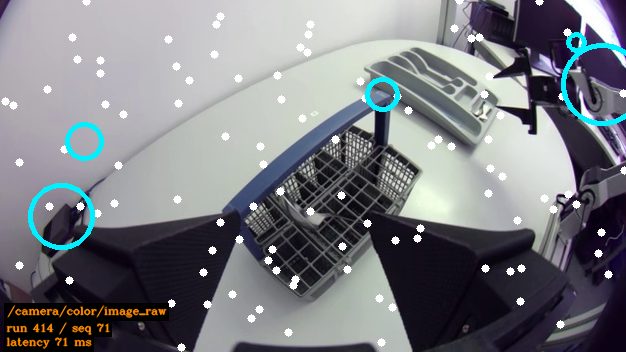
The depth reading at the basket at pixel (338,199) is 26.5 cm.
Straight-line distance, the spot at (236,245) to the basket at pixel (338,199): 20.9 cm.
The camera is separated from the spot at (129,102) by 47.8 cm.
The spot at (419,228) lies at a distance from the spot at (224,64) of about 67.9 cm.
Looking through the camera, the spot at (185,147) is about 54.3 cm away.
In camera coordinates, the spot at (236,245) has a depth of 35.4 cm.
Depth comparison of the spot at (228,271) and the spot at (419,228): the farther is the spot at (228,271).
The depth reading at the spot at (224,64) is 59.9 cm.
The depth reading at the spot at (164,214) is 41.4 cm.
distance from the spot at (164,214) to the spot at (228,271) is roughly 21.3 cm
